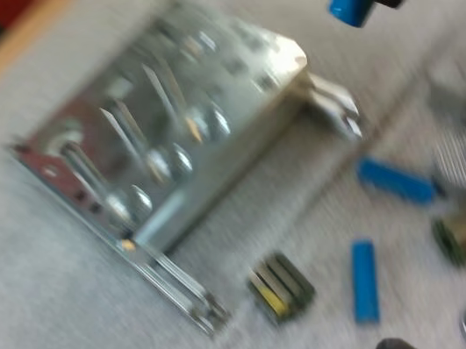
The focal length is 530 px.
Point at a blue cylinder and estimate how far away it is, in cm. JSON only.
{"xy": [365, 285], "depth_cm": 40.0}
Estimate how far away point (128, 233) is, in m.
0.430
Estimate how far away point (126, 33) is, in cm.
62.4
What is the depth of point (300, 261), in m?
0.438
